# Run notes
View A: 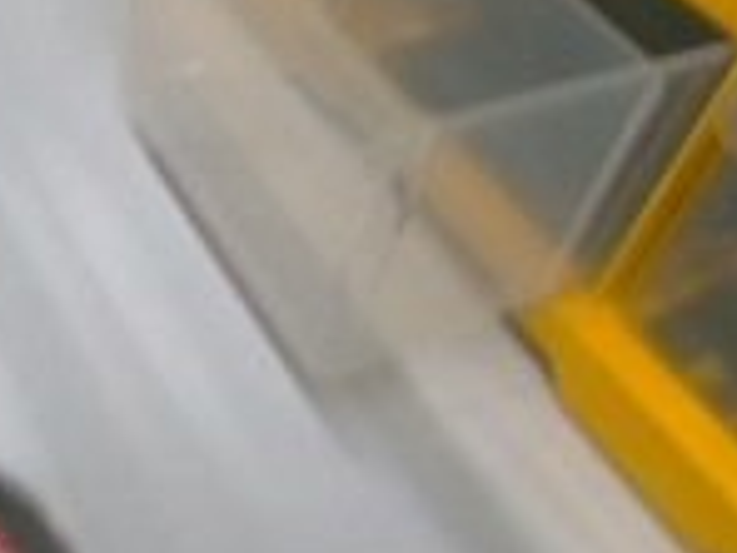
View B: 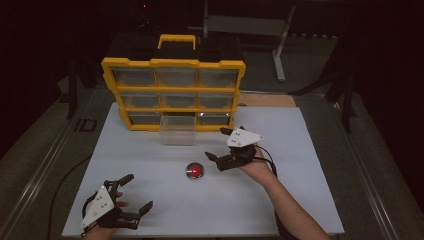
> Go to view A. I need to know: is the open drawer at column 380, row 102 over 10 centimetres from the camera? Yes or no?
Yes.
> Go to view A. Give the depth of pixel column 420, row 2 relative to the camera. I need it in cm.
Around 28.7 centimetres.
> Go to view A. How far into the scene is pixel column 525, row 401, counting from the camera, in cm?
Around 29.5 centimetres.
